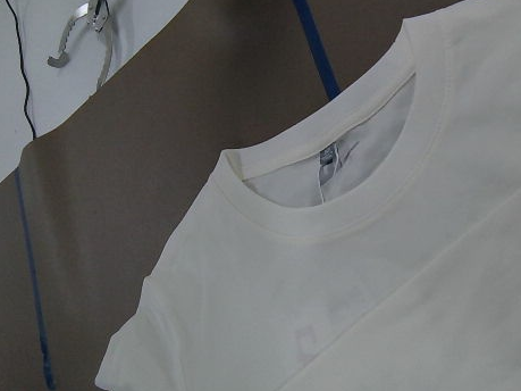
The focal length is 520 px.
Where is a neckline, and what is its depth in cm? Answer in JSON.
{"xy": [418, 53], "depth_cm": 33.5}
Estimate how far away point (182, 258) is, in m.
0.436
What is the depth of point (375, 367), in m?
0.330
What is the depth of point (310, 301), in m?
0.362
